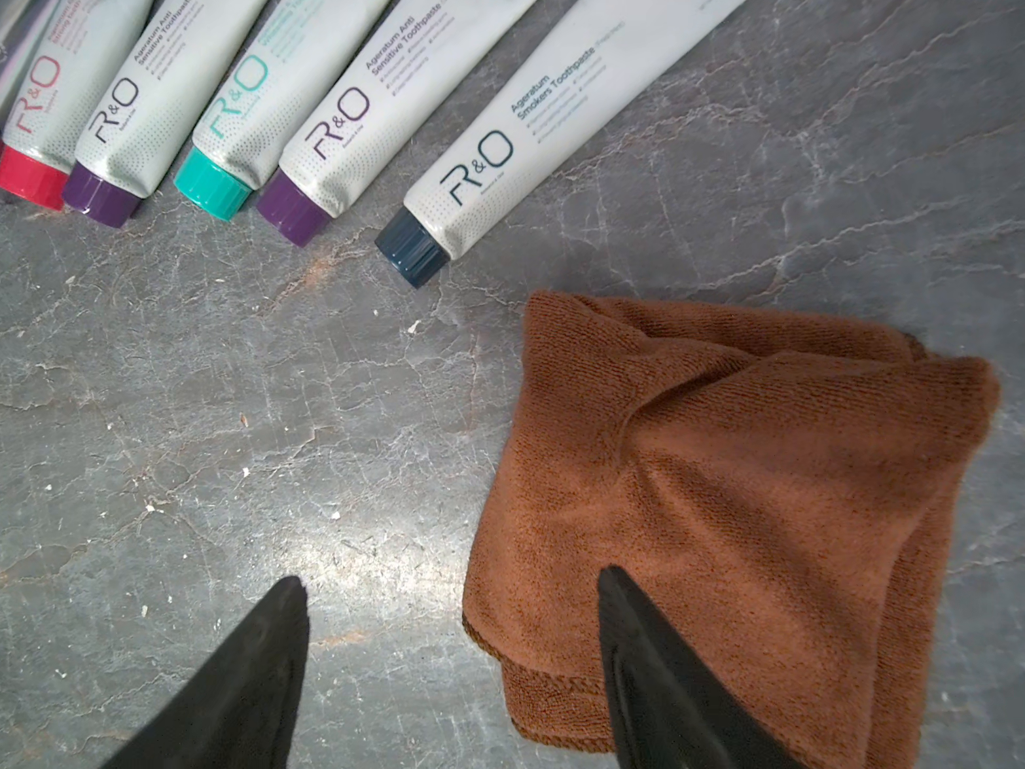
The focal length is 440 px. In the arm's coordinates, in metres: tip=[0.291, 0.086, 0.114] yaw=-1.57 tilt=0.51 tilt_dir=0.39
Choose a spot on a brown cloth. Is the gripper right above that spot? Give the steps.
Brown cloth: at (747, 473)
Going straight down, the gripper lands at: (496, 502)
Error right in the image: about 0.089 m
Error up in the image: about 0.017 m
Image right, in the arm's axes = (cos(yaw), sin(yaw)) = (cos(-1.57), sin(-1.57)) = (0.001, -1.000)
Image up, in the arm's axes = (-sin(yaw), cos(yaw)) = (1.000, 0.001)
Move = error right * image right + error up * image up = 0.089 * (0.001, -1.000) + 0.017 * (1.000, 0.001) = (0.017, -0.089) m
New position = tip + move = (0.291, 0.086) + (0.017, -0.089) = (0.308, -0.003) m
Distance to move = sqrt(0.017^2 + (-0.089)^2) = 0.091 m
Lined up (within 0.02 m)? 0.091 >= 0.02, so no
